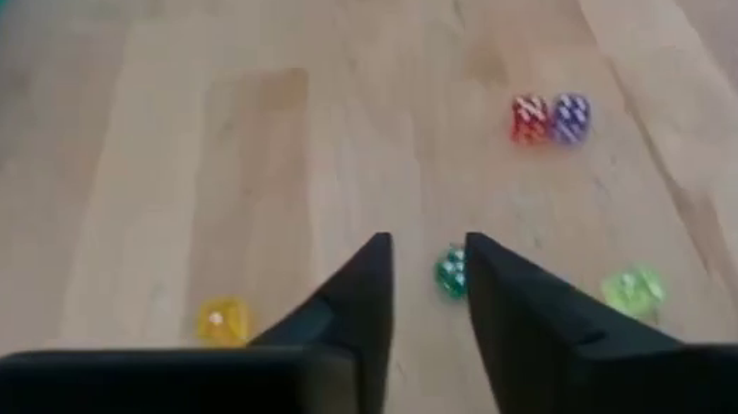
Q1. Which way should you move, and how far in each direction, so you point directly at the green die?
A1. Right by 1.3 cm; down by 3.5 cm.

